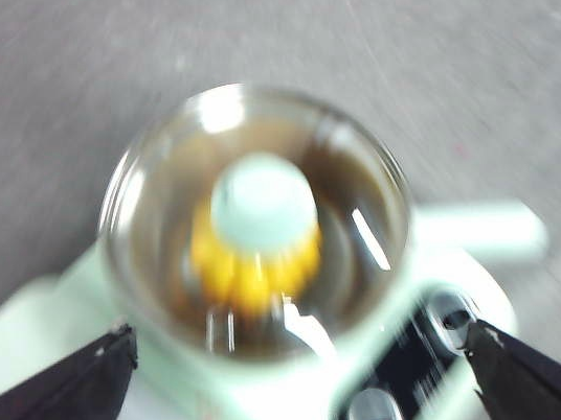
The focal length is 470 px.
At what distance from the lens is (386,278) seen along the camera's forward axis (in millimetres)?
241

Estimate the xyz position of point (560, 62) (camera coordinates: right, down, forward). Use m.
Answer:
(0.273, -0.145, 0.458)

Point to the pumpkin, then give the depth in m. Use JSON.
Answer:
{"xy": [248, 275], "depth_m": 0.237}

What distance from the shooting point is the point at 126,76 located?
44.1 centimetres

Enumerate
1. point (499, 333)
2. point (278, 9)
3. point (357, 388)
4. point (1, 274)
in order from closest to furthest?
point (499, 333) < point (357, 388) < point (1, 274) < point (278, 9)

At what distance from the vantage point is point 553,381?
8.4 cm

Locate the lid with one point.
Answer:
[348, 233]

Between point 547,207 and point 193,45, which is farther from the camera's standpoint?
point 193,45

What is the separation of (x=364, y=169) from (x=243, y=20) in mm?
275

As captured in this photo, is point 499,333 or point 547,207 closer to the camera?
point 499,333

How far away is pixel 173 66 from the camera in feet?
1.464

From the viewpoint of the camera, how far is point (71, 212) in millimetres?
396

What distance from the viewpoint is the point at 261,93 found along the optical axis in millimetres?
264

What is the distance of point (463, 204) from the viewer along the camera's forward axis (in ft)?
1.334

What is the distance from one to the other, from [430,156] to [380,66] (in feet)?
0.334

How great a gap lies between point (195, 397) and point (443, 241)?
0.169 metres

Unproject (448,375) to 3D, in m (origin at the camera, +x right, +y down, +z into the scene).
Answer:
(0.108, 0.107, 0.300)

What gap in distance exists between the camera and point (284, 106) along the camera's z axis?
0.266m

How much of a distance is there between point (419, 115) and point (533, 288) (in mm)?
180
